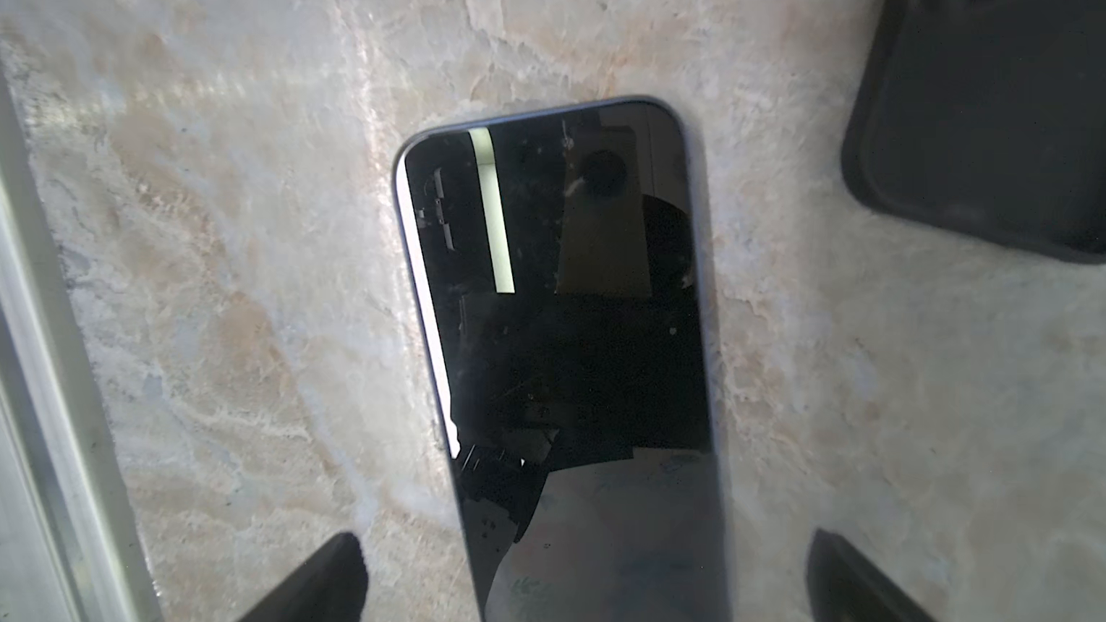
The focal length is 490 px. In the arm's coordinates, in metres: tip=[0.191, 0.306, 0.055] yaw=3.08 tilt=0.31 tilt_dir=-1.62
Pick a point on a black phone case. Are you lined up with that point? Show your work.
Black phone case: pixel (1055, 74)
Going straight down, the gripper lands at: (582, 451)
Gap right in the picture ≈ 0.113 m
Gap up in the picture ≈ 0.092 m
Picture right, in the arm's axes = (cos(yaw), sin(yaw)) = (cos(3.08), sin(3.08)) = (-0.998, 0.062)
Picture up, in the arm's axes = (-sin(yaw), cos(yaw)) = (-0.062, -0.998)
Move = gap right * picture right + gap up * picture up = 0.113 * (-0.998, 0.062) + 0.092 * (-0.062, -0.998) = (-0.118, -0.085) m
Target = tip + move = (0.191, 0.306) + (-0.118, -0.085) = (0.073, 0.221) m
Distance to move = sqrt((-0.118)^2 + (-0.085)^2) = 0.145 m
Lined up (within 0.02 m)? 0.145 >= 0.02, so no
